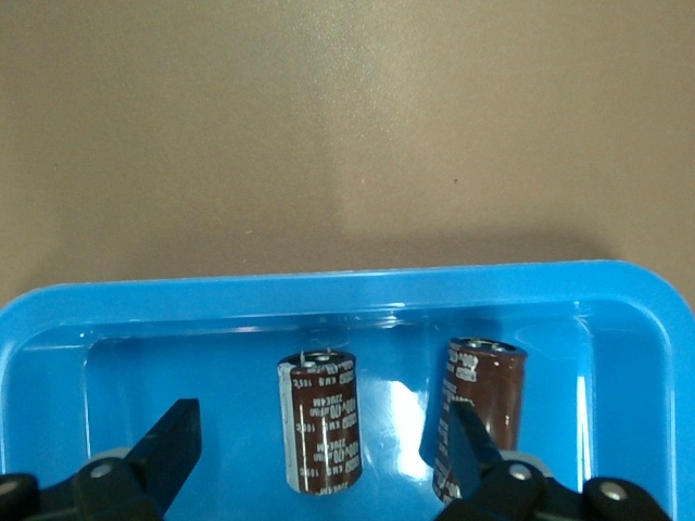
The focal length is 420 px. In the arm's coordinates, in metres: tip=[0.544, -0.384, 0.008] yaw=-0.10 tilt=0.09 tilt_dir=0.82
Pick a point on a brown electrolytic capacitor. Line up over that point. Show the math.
Brown electrolytic capacitor: pixel (317, 380)
Spot straight below the gripper: (324, 424)
Offset right in the image ≈ -0.002 m
Offset up in the image ≈ 0.023 m
Image right, in the arm's axes = (cos(yaw), sin(yaw)) = (cos(-0.10), sin(-0.10)) = (0.995, -0.100)
Image up, in the arm's axes = (-sin(yaw), cos(yaw)) = (0.100, 0.995)
Move = offset right * image right + offset up * image up = -0.002 * (0.995, -0.100) + 0.023 * (0.100, 0.995) = (0.000, 0.023) m
Target = tip + move = (0.544, -0.384) + (0.000, 0.023) = (0.544, -0.361) m
Length of the move = sqrt(0.000^2 + 0.023^2) = 0.023 m
Lined up already (within 0.02 m)? 0.023 >= 0.02, so no
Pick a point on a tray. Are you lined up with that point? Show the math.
Tray: pixel (98, 357)
Spot straight below the gripper: (324, 424)
Offset right in the image ≈ -0.093 m
Offset up in the image ≈ 0.026 m
Image right, in the arm's axes = (cos(yaw), sin(yaw)) = (cos(-0.10), sin(-0.10)) = (0.995, -0.100)
Image up, in the arm's axes = (-sin(yaw), cos(yaw)) = (0.100, 0.995)
Move = offset right * image right + offset up * image up = -0.093 * (0.995, -0.100) + 0.026 * (0.100, 0.995) = (-0.090, 0.035) m
Target = tip + move = (0.544, -0.384) + (-0.090, 0.035) = (0.454, -0.349) m
Length of the move = sqrt((-0.090)^2 + 0.035^2) = 0.097 m
Lined up (within 0.02 m)? 0.097 >= 0.02, so no
